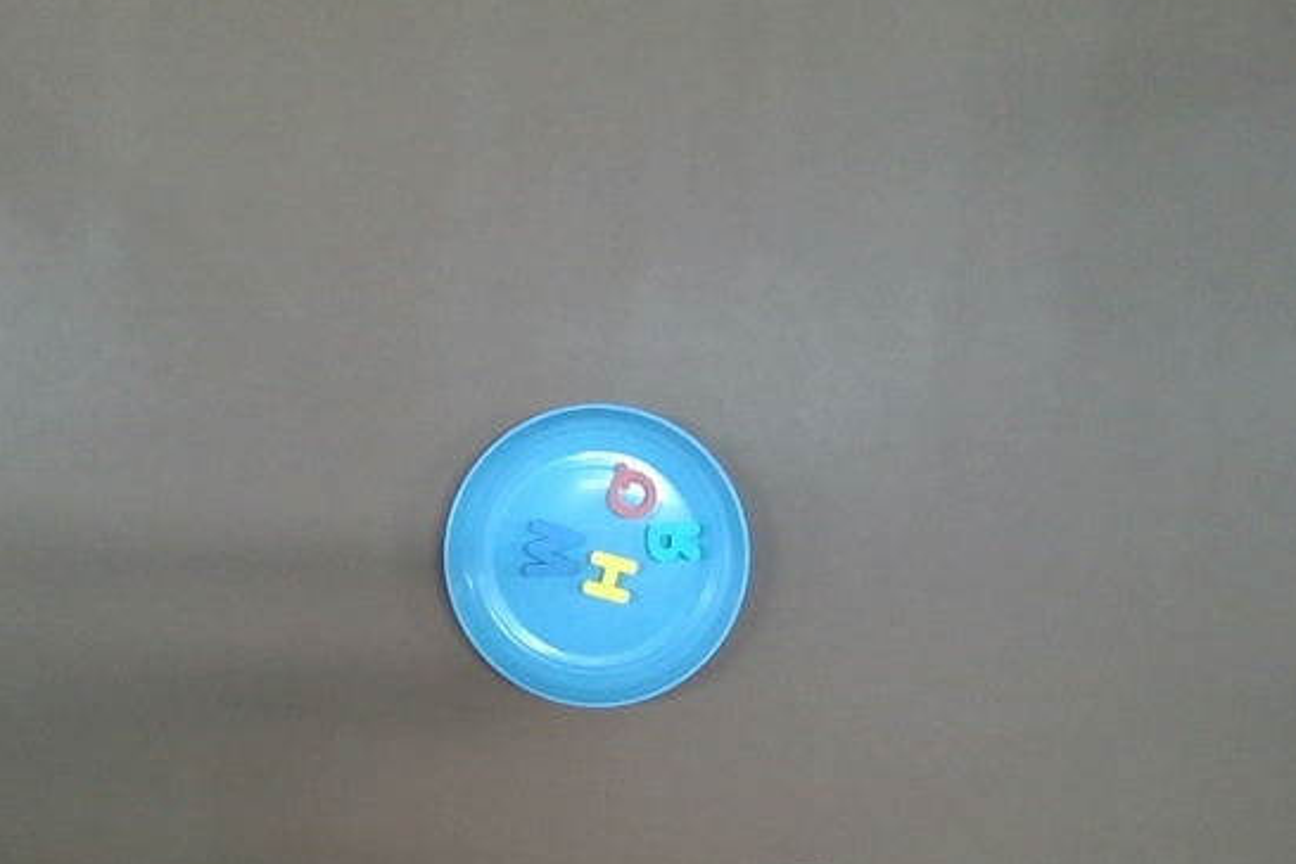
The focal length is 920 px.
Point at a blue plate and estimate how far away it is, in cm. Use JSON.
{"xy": [596, 532], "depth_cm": 61.2}
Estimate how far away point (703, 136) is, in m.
0.586
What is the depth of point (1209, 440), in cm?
59.7
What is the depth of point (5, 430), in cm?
61.9
